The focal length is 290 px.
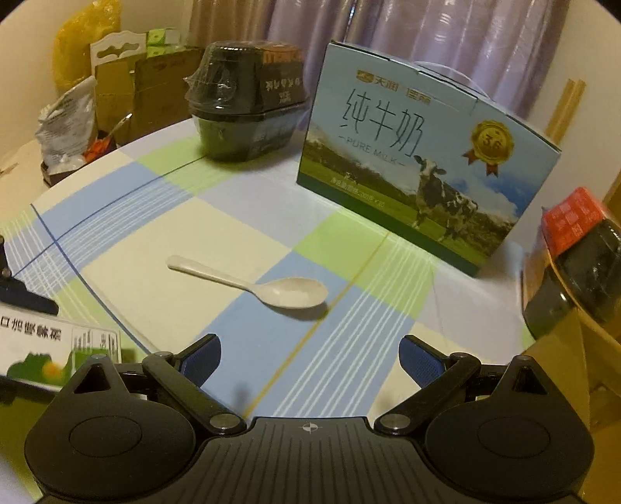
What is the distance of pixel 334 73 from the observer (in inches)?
10.48

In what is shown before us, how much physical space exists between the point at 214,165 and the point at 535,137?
401 millimetres

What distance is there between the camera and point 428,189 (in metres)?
0.297

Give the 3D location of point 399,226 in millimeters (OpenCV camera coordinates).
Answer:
(112, -52, 346)

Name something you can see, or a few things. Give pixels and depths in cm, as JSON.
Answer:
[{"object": "white spoon", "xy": [265, 288], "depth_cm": 25.5}, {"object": "wrapped dark bowl", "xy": [245, 105], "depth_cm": 31.6}, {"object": "milk carton", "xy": [419, 163], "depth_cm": 28.5}]

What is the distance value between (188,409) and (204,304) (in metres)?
0.186

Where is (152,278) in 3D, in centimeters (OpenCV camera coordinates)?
(-14.4, 0.9, 24.1)

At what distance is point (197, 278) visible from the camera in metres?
0.254

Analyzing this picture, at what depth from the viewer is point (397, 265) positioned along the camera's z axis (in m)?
0.319

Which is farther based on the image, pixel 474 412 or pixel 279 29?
pixel 279 29

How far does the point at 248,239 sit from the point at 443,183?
219 millimetres

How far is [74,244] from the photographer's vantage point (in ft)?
0.793

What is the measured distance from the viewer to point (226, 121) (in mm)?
322

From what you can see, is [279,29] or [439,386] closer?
[439,386]

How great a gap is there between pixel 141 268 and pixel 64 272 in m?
0.091

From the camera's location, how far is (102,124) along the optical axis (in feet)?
2.669

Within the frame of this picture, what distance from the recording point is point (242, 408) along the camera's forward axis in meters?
0.186
